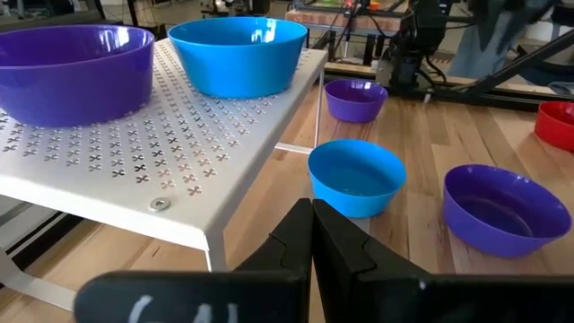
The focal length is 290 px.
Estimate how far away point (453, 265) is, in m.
0.303
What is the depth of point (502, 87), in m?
0.666
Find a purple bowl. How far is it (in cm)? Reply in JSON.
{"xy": [347, 90], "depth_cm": 60.3}
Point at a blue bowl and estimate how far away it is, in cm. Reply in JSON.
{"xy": [238, 50], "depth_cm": 21.6}
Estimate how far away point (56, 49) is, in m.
0.243
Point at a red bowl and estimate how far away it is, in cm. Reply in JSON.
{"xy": [557, 122], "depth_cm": 48.0}
